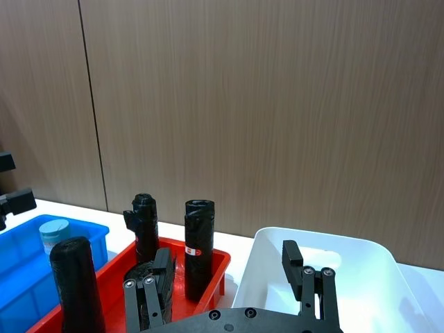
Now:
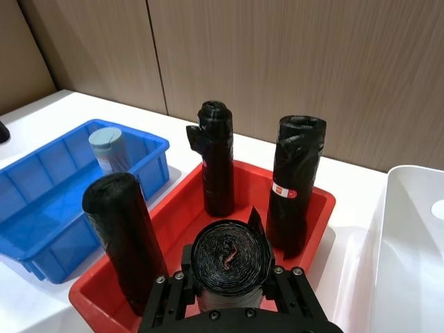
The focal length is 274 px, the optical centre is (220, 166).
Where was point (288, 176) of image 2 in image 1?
[193, 239]
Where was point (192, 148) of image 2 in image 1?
[127, 228]
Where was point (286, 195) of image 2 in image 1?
[194, 253]
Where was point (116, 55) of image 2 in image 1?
[66, 165]
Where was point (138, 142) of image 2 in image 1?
[82, 230]
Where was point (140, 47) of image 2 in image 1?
[88, 159]
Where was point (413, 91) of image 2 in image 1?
[277, 184]
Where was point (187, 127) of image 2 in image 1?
[124, 211]
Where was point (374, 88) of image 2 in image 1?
[255, 183]
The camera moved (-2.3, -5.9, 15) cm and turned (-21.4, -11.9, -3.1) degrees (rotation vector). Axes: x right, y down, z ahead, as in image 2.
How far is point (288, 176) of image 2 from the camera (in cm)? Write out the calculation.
In image 1: (193, 239)
Lens distortion: small
Corrected for the turn = (193, 239) rotated by (21.4, 11.9, 3.1) degrees = (250, 135)
Parallax in y = 135 - 176 = -41 px
Pixels from centre = 135 - 166 = -31 px
Depth = (focal length · move down - pixels from centre · move ahead) / parallax = (274 · (-5.9) - (-31) · 15) / (-41) = (-1616.6 - (-465)) / (-41) = -1151.6 / (-41) = 28.1 cm
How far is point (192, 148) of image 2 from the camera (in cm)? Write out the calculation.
In image 1: (127, 228)
Lens distortion: small
Corrected for the turn = (127, 228) rotated by (21.4, 11.9, 3.1) degrees = (188, 120)
Parallax in y = 120 - 148 = -28 px
Pixels from centre = 120 - 166 = -46 px
Depth = (focal length · move down - pixels from centre · move ahead) / parallax = (274 · (-5.9) - (-46) · 15) / (-28) = (-1616.6 - (-690)) / (-28) = -926.6 / (-28) = 33.1 cm
